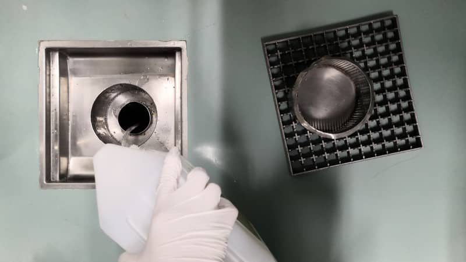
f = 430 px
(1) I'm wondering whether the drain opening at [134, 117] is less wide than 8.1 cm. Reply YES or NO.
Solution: YES
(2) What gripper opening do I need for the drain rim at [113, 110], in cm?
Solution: I'd estimate 11.7 cm.
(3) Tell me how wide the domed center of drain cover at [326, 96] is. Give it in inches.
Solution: Around 3.8 in across.
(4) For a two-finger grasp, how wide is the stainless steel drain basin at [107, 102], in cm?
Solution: The stainless steel drain basin at [107, 102]: about 22.1 cm.
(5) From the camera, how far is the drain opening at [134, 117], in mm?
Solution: 756 mm.
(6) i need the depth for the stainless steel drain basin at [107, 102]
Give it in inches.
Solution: Roughly 29.7 in.
